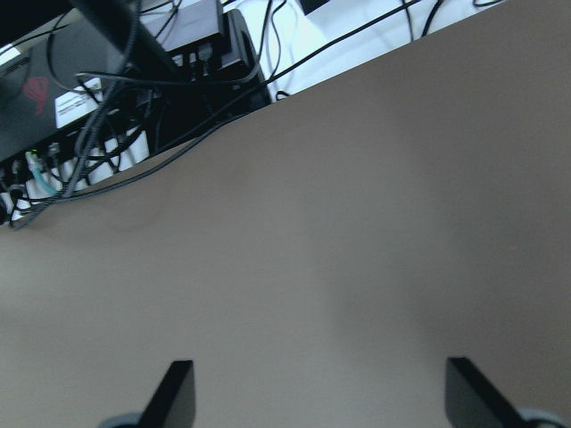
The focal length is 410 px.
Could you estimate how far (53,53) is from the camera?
58.5 centimetres

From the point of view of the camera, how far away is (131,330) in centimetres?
38.4

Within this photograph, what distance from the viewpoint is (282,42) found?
1.725 feet

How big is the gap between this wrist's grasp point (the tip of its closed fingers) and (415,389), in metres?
0.163

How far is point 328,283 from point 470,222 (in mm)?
118

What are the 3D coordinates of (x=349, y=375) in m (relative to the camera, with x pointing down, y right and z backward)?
(0.121, 0.045, -0.307)

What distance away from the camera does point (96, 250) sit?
16.77 inches

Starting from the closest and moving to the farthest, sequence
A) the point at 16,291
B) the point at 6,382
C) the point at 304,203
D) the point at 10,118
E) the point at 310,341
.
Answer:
the point at 310,341 → the point at 304,203 → the point at 6,382 → the point at 16,291 → the point at 10,118

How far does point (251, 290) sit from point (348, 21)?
348 millimetres

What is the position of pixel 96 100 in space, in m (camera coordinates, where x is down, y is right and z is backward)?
(-0.139, -0.236, -0.505)

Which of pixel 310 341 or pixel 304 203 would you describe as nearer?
pixel 310 341

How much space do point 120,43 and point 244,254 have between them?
0.227 metres

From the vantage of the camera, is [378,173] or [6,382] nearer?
[378,173]

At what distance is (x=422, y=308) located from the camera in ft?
0.995

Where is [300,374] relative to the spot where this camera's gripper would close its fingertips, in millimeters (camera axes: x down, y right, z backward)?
(66, -3, -159)

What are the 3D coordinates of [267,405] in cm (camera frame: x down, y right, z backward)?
(15.0, -1.7, -32.1)

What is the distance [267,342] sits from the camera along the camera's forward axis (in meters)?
0.336

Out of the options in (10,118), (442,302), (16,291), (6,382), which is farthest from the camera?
(10,118)

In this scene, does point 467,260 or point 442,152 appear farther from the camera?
point 442,152

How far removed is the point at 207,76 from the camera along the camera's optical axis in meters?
0.444

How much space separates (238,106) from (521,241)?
0.308 meters

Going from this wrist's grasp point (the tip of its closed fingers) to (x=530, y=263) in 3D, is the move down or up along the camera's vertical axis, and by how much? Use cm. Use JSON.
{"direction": "up", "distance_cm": 2.3}

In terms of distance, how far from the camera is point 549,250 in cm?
28.4

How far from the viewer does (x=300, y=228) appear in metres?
0.355

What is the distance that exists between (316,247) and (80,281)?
252 mm

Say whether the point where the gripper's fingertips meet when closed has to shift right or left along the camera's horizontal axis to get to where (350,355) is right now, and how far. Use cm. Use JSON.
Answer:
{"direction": "right", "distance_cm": 3.4}

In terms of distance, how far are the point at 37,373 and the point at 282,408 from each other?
0.844 feet
